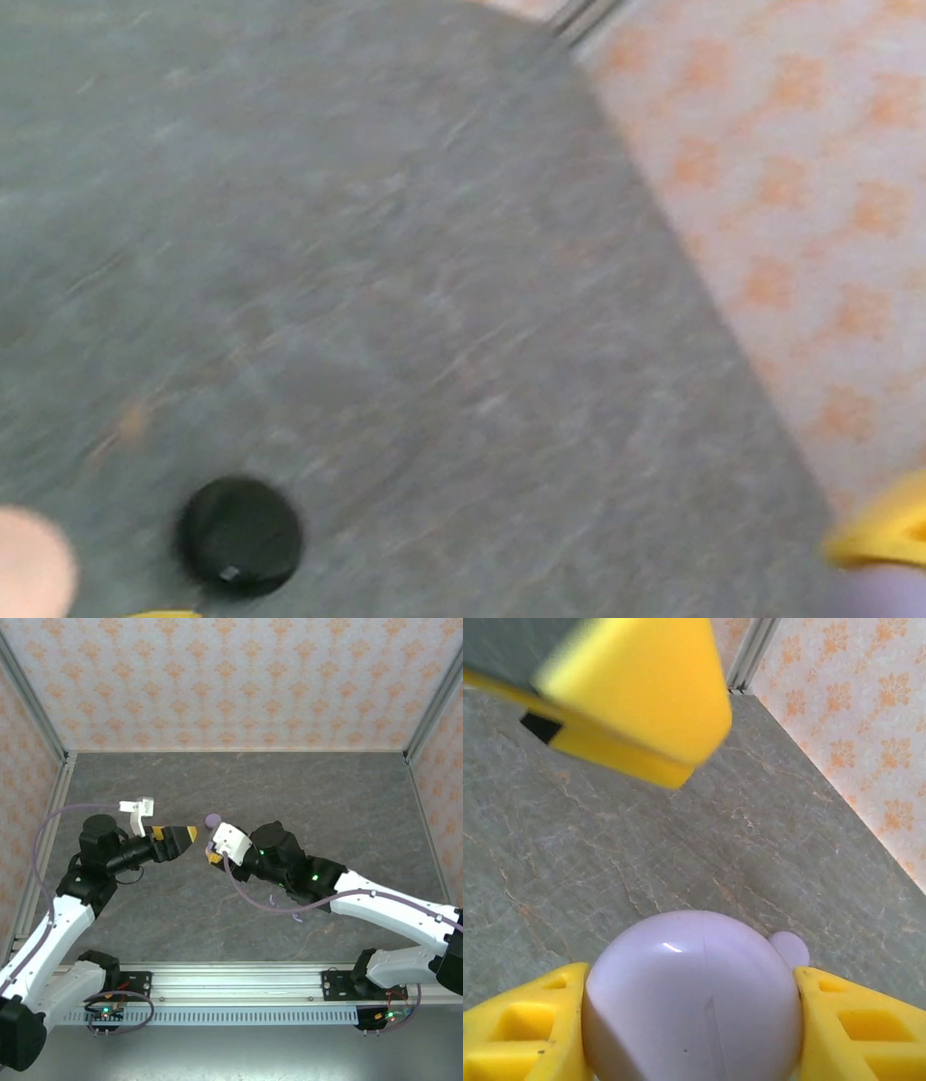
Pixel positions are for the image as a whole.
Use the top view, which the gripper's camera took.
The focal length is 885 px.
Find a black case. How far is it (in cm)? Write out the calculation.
Location: (240, 535)
Endpoints: (193, 492), (283, 581)
Size in the image = sqrt((283 - 193)**2 + (581 - 492)**2) = 127 px
Actual size ~ 4.8 cm
Distance = focal length * actual size / size in the image = 885 * 4.8 / 127 = 33.4 cm
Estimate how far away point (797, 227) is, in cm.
82.5
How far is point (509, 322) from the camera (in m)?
0.566
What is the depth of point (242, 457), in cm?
37.5
